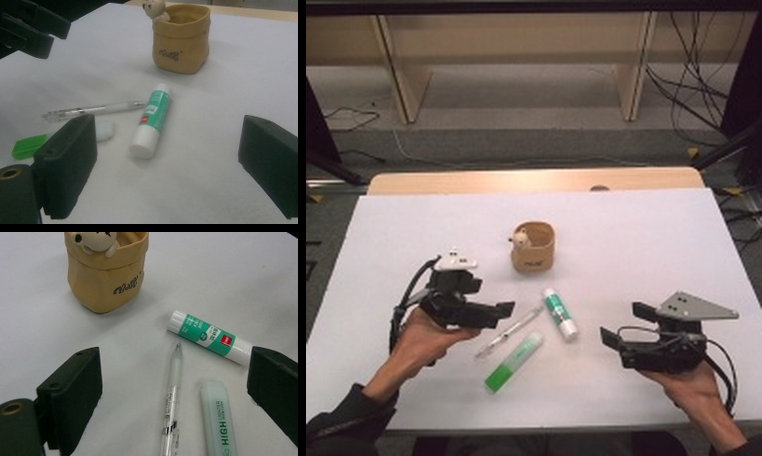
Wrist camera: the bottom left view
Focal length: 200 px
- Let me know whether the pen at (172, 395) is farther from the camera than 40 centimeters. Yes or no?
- no
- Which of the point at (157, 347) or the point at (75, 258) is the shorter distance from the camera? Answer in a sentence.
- Out of the point at (157, 347) and the point at (75, 258), closest to the camera is the point at (75, 258).
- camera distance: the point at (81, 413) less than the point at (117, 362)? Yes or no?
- yes
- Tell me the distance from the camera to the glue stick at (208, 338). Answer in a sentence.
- The depth of the glue stick at (208, 338) is 21.1 centimeters.
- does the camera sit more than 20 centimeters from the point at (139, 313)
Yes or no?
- yes
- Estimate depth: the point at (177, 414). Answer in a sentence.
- In camera coordinates, the point at (177, 414) has a depth of 17.8 centimeters.
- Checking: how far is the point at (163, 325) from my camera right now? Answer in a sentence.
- From the viewpoint of this photo, the point at (163, 325) is 23.7 centimeters away.
